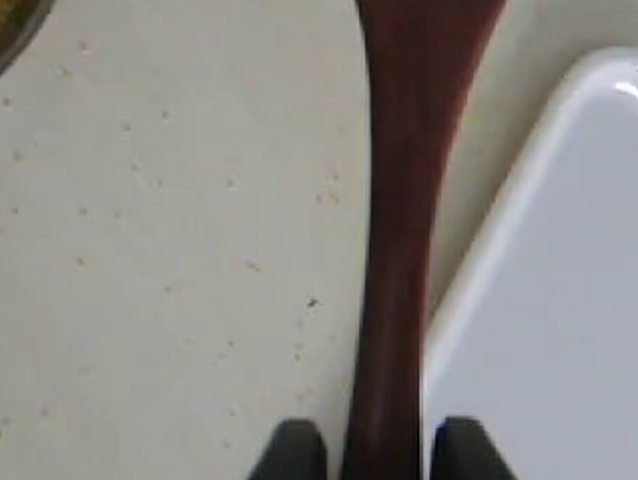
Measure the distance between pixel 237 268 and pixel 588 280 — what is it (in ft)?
0.457

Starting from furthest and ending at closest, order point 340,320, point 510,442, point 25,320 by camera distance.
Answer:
point 510,442, point 340,320, point 25,320

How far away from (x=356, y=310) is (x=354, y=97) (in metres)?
0.077

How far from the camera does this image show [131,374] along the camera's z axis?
1.063 feet

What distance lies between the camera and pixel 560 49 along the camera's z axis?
356mm

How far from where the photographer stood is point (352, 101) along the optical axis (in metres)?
0.332

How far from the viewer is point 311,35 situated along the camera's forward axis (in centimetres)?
32.3

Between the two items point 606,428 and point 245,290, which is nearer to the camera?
point 245,290

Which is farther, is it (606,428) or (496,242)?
(606,428)

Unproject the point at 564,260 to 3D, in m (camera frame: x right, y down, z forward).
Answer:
(0.093, 0.008, 0.370)

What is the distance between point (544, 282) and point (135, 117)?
6.43 inches

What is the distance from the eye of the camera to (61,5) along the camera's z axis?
29.6cm

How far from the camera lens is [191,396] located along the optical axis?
0.332 metres

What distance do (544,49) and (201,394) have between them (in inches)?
6.76

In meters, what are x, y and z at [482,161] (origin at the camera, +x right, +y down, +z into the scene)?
(0.059, -0.028, 0.353)

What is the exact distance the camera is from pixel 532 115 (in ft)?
1.170

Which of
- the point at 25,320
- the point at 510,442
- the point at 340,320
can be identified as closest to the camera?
the point at 25,320

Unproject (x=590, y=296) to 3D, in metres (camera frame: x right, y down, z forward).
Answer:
(0.106, 0.022, 0.378)

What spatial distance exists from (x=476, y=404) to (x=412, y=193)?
0.279 metres

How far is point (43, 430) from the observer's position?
12.53 inches

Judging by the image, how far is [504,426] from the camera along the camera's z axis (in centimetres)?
37.6
